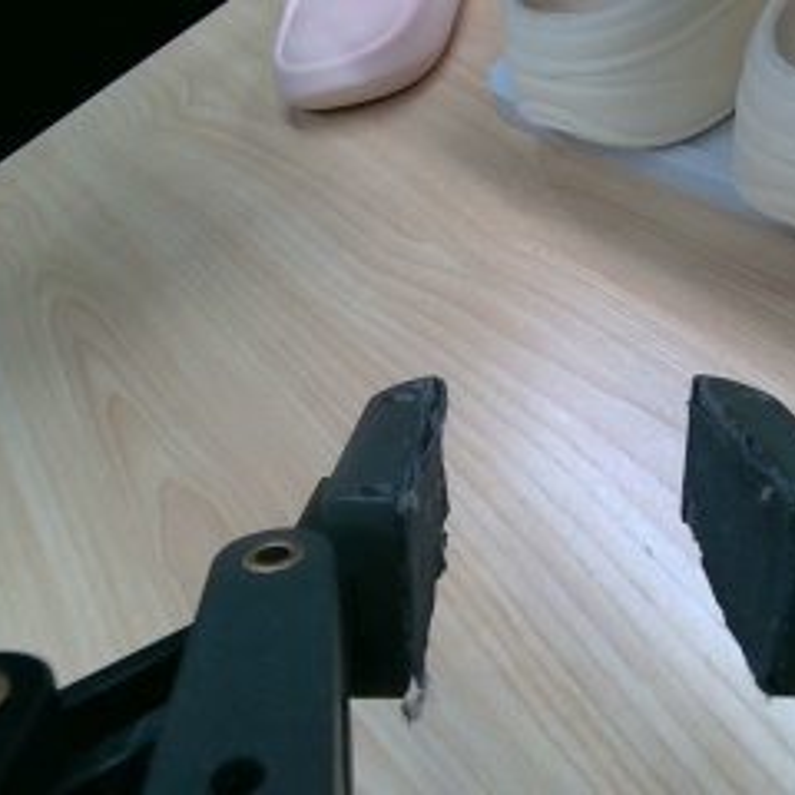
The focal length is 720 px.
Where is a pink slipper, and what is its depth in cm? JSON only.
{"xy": [356, 44], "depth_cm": 32.2}
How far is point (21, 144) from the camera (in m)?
0.466
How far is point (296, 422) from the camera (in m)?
0.247
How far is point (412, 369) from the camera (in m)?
0.245
